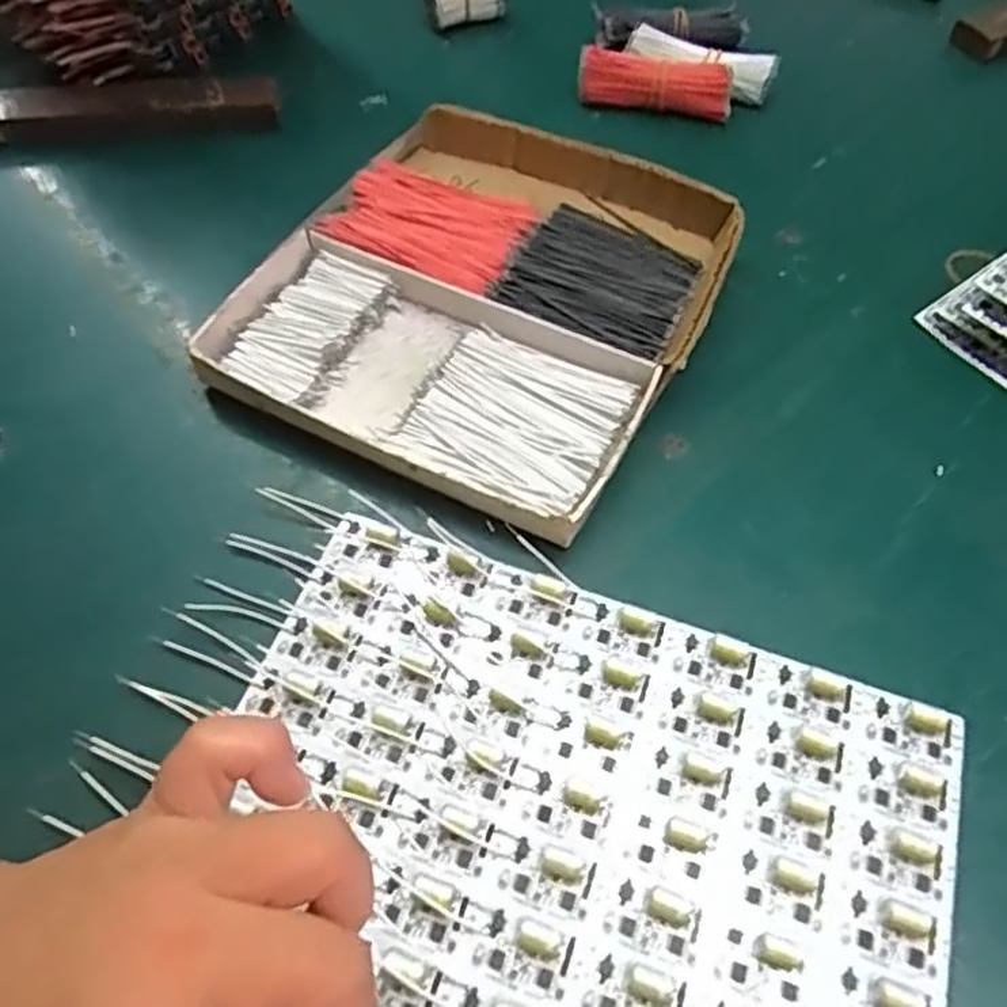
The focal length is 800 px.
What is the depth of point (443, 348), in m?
0.36
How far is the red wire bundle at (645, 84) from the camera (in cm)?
47.0
